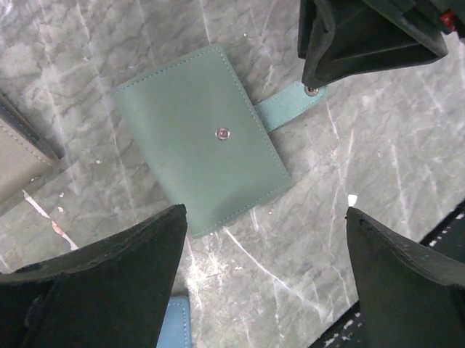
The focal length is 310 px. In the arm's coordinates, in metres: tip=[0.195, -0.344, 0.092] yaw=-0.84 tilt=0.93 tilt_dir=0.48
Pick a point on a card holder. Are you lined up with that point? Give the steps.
Card holder: pixel (203, 141)
Spot straight below the gripper: (240, 202)
Offset right in the picture ≈ -0.025 m
Offset up in the picture ≈ 0.038 m
Picture right, in the arm's axes = (cos(yaw), sin(yaw)) = (cos(-0.84), sin(-0.84)) = (0.667, -0.745)
Picture up, in the arm's axes = (-sin(yaw), cos(yaw)) = (0.745, 0.667)
Move = offset right × picture right + offset up × picture up = -0.025 × (0.667, -0.745) + 0.038 × (0.745, 0.667) = (0.012, 0.044) m
Goal = tip + move = (0.195, -0.344) + (0.012, 0.044) = (0.207, -0.300) m
Length of the move = √(0.012² + 0.044²) = 0.046 m
Lined up (within 0.02 m)? 0.046 ≥ 0.02, so no
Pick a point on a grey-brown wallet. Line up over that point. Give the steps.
Grey-brown wallet: pixel (0, 160)
Spot straight below the gripper: (240, 202)
Offset right in the picture ≈ -0.130 m
Offset up in the picture ≈ 0.024 m
Picture right, in the arm's axes = (cos(yaw), sin(yaw)) = (cos(-0.84), sin(-0.84)) = (0.667, -0.745)
Picture up, in the arm's axes = (-sin(yaw), cos(yaw)) = (0.745, 0.667)
Move = offset right × picture right + offset up × picture up = -0.130 × (0.667, -0.745) + 0.024 × (0.745, 0.667) = (-0.069, 0.113) m
Goal = tip + move = (0.195, -0.344) + (-0.069, 0.113) = (0.126, -0.231) m
Length of the move = √((-0.069)² + 0.113²) = 0.132 m
Lined up before the move (within 0.02 m)? 0.132 ≥ 0.02, so no
